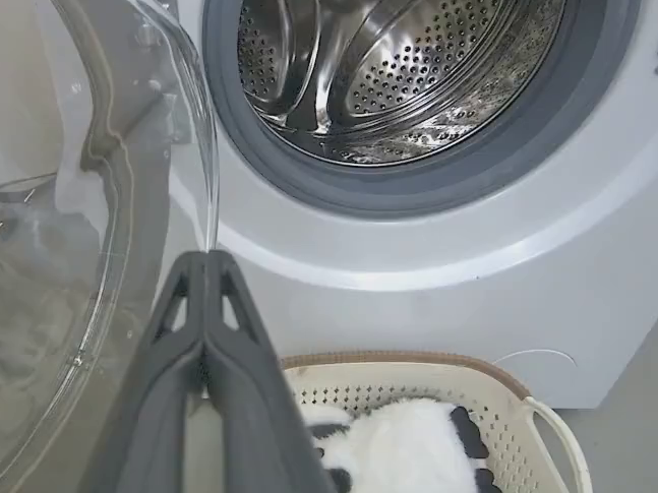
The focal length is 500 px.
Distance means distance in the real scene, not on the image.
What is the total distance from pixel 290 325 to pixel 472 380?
0.206 metres

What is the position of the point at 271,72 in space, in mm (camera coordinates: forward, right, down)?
(773, -90, -272)

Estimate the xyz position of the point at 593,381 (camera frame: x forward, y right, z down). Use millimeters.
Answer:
(673, 309, 161)

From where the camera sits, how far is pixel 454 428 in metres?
0.551

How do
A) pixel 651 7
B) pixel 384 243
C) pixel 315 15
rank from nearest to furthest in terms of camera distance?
1. pixel 651 7
2. pixel 384 243
3. pixel 315 15

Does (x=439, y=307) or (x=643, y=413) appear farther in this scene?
(x=643, y=413)

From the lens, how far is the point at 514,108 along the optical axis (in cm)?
51.3

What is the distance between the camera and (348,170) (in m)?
0.512

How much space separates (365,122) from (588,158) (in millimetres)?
394

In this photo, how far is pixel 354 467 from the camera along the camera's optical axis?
1.707 feet

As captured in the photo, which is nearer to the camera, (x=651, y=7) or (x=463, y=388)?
(x=651, y=7)

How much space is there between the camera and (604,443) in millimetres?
708

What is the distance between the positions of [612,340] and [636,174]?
0.214 metres

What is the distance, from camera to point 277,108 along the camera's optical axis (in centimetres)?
81.2

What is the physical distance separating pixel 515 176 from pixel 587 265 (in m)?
0.127

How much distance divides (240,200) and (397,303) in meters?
0.205

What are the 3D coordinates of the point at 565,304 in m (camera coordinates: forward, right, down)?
(0.586, 0.242, 0.060)

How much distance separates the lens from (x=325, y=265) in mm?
544

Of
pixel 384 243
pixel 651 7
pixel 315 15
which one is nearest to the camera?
pixel 651 7

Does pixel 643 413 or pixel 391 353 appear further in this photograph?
pixel 643 413

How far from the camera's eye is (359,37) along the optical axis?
76.2cm

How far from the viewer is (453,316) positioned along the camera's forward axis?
22.93 inches

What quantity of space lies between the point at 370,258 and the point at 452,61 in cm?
36.0
